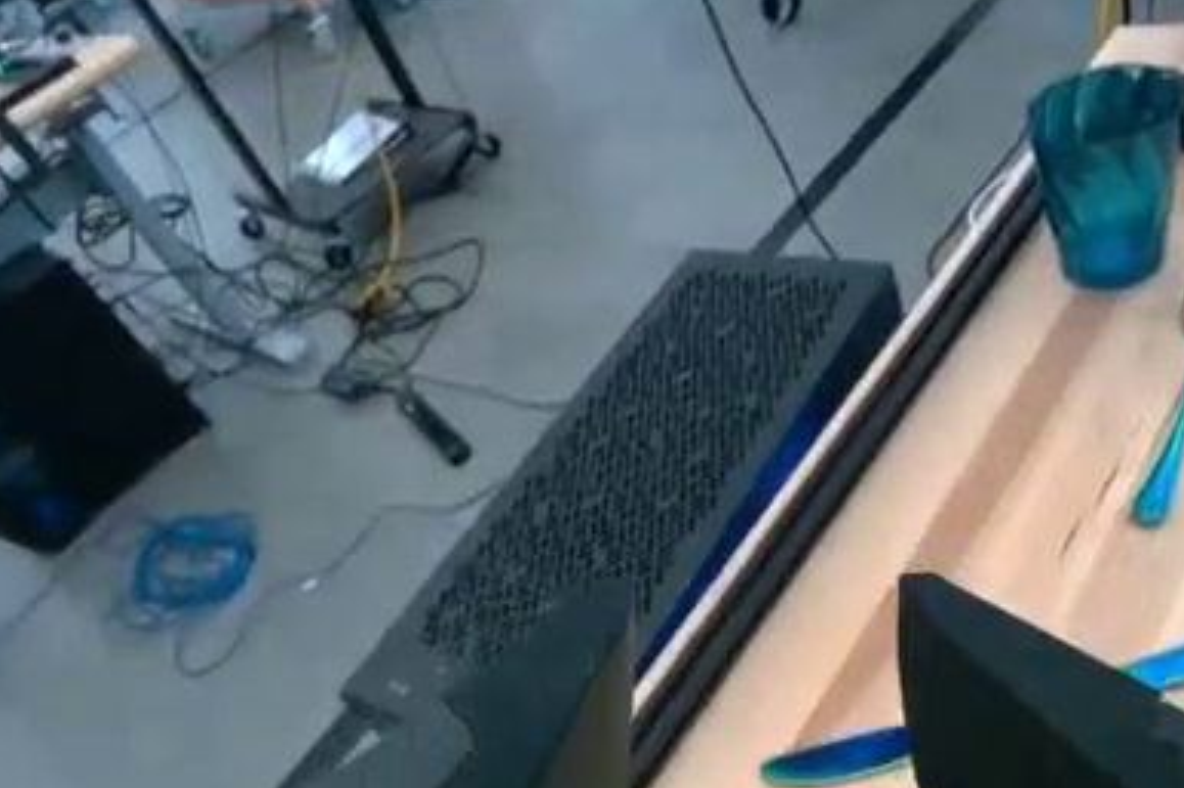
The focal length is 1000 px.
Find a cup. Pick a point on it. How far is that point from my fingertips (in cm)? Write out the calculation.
Where the fingertips would meet: at (774, 627), depth ~ 11.0 cm
Cup: at (1108, 118), depth ~ 60.5 cm
Ahead = object depth - fingertip depth = 60.5 - 11.0 = 49.5 cm
Right of the fingertips ~ 25.1 cm
Down from the fingertips ~ -22.5 cm
Distance = sqrt(ahead**2 + right**2 + down**2) = sqrt(49.5**2 + 25.1**2 + (-22.5)**2) = 59.9 cm
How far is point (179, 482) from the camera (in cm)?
218.6
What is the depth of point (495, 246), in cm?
247.6
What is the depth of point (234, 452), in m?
2.203
